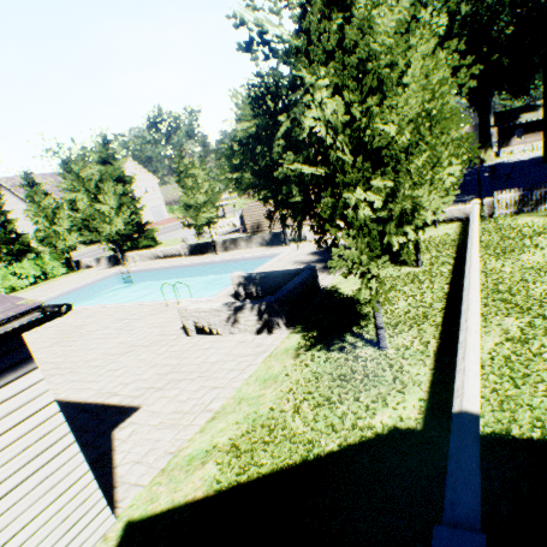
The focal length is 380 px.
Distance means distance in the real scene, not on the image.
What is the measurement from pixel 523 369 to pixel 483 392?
0.99 meters

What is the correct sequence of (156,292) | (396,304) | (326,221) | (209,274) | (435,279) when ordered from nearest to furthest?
(326,221)
(396,304)
(435,279)
(209,274)
(156,292)

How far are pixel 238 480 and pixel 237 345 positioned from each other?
214 inches

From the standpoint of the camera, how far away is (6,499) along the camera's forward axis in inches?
184

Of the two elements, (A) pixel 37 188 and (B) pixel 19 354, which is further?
(A) pixel 37 188

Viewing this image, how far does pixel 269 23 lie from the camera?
20.0 feet

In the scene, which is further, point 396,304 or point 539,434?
point 396,304

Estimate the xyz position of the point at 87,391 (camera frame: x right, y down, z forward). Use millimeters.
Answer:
(-4927, 3202, 10681)

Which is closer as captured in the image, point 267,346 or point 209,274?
point 267,346

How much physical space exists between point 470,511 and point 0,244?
5623 centimetres

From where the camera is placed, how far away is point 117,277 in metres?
30.5

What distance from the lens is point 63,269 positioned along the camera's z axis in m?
34.1

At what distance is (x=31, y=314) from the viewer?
503 centimetres

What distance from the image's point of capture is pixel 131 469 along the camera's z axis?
22.8 ft

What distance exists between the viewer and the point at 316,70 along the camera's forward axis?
678cm

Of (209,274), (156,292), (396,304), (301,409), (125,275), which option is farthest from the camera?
(125,275)

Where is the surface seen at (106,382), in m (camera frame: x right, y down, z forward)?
(-4.53, 3.05, 10.91)

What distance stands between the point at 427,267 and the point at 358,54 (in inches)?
363

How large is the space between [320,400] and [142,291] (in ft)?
78.7

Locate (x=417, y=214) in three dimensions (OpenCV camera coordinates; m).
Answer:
(2.64, -1.05, 6.86)

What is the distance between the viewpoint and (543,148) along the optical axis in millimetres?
37716

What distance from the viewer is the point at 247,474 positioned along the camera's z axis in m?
6.02

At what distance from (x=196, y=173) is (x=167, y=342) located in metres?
15.0
